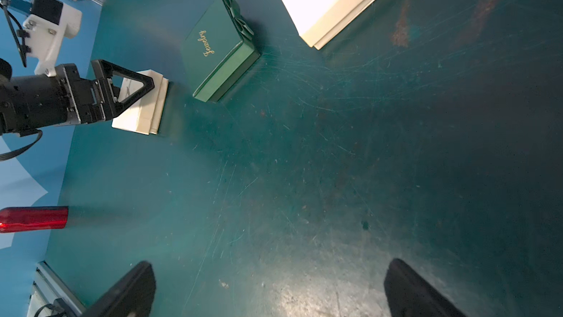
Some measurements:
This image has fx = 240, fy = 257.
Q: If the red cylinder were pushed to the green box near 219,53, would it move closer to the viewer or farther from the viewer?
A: Closer
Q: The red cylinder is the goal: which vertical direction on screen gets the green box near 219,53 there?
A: Down
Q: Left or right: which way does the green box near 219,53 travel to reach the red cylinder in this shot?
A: Left
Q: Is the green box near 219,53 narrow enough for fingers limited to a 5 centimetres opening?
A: Nope
